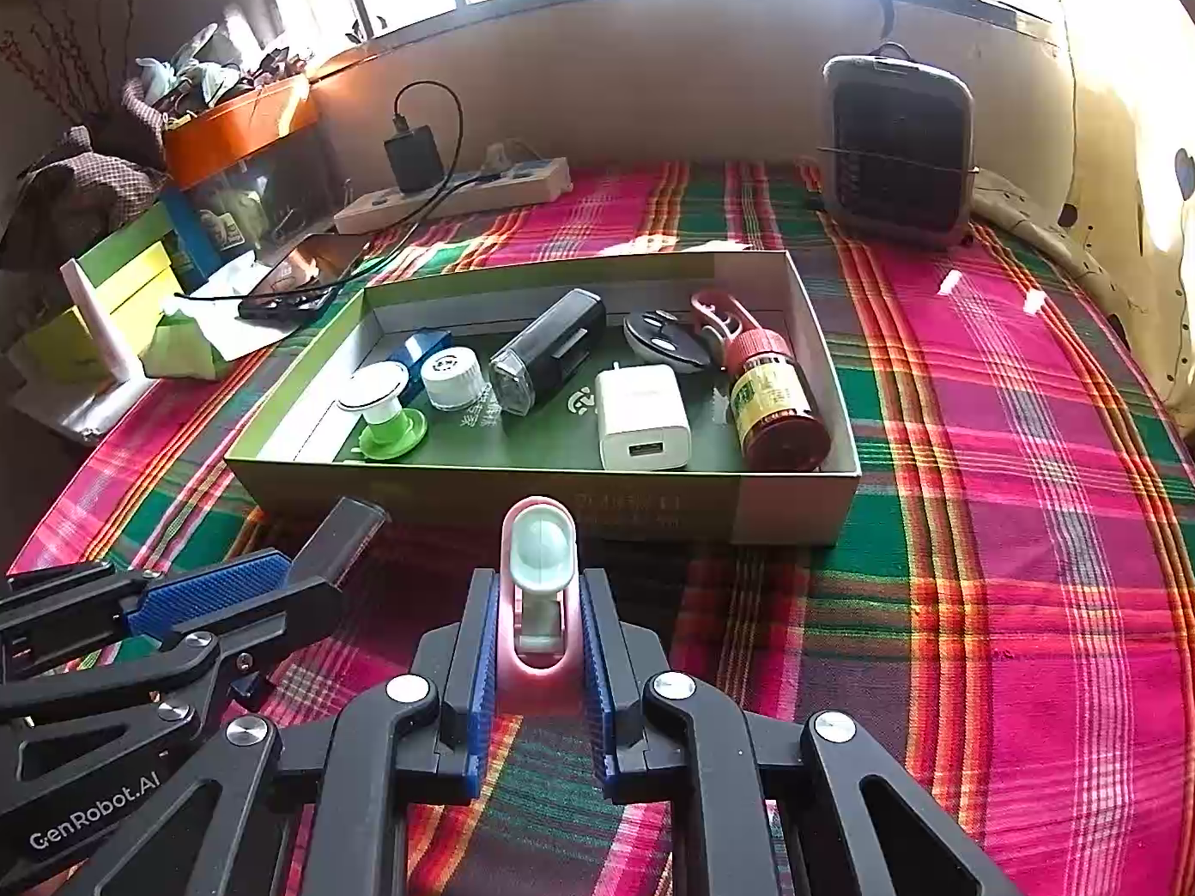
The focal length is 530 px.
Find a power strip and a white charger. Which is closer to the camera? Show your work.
Power strip: at (537, 181), depth: about 43.8 cm
White charger: at (643, 421), depth: about 18.4 cm
Compare the depths: 18.4 < 43.8
Closer: white charger
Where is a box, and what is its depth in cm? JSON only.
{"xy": [428, 483], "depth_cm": 17.7}
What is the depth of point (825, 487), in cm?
13.6
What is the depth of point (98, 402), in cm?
42.6
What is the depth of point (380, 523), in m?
0.163
